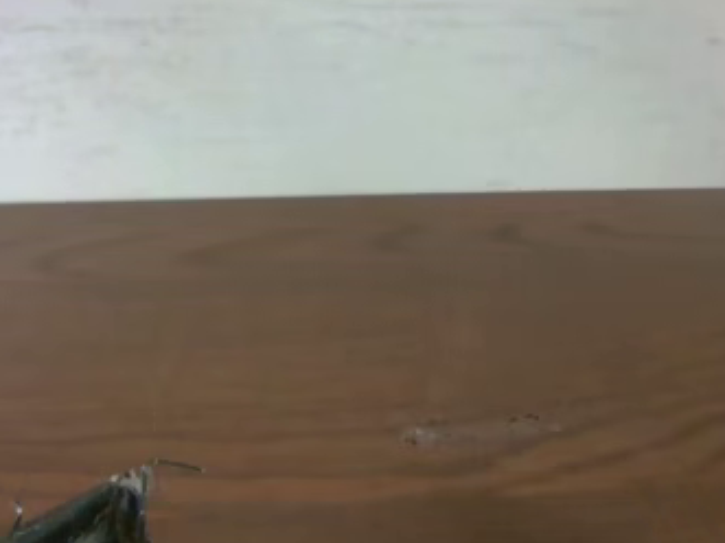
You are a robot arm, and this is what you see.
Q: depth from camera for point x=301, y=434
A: The depth is 36.9 centimetres.
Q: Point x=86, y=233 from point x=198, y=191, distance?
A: ~9.5 centimetres
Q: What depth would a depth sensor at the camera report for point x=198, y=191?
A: Roughly 64.1 centimetres.
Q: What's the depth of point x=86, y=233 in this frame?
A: Estimated at 59.5 centimetres.
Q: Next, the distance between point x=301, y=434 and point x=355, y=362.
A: About 6.6 centimetres, straight-line.
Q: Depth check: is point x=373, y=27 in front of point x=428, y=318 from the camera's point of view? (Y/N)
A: N
